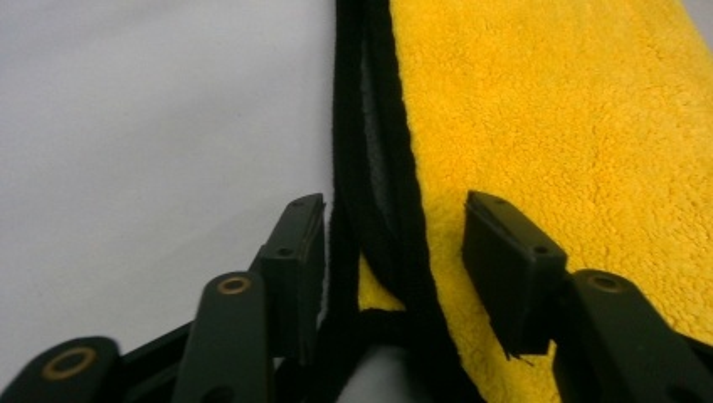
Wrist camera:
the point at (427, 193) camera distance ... 108mm
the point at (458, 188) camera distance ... 111mm
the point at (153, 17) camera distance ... 149mm
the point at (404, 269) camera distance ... 94mm
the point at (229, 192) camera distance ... 121mm
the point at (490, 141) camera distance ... 123mm
